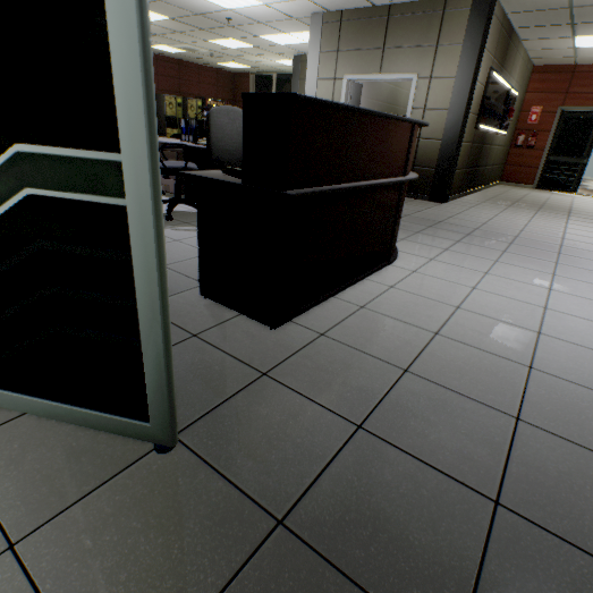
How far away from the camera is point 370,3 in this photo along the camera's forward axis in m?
6.54

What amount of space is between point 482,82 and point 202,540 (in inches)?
323

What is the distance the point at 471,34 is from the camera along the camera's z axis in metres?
5.87

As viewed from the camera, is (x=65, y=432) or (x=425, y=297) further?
(x=425, y=297)

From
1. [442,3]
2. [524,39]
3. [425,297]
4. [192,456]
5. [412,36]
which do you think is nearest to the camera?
[192,456]

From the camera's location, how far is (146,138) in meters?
0.86

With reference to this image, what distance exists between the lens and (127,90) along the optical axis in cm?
82

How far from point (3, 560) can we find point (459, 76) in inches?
303

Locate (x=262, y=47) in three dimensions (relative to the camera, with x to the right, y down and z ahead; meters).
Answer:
(-1.03, -7.50, 10.75)

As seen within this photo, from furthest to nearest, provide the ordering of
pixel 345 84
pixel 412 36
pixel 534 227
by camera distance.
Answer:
pixel 345 84 → pixel 412 36 → pixel 534 227

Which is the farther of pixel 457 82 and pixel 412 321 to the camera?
pixel 457 82

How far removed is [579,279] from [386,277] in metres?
1.92

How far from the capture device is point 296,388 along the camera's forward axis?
163 centimetres

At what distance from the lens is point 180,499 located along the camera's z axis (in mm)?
1118

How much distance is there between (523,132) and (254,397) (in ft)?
41.9

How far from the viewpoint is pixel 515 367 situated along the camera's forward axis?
6.33 ft

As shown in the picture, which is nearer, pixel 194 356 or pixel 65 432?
pixel 65 432

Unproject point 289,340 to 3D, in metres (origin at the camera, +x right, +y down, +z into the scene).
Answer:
(-0.04, 0.24, 2.00)

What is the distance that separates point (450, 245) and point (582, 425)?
2858 millimetres

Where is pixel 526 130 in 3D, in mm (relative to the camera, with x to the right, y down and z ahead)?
(6876, -4952, 10756)

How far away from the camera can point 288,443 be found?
1.35 meters

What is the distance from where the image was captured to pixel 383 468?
128cm

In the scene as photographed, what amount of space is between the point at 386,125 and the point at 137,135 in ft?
6.64
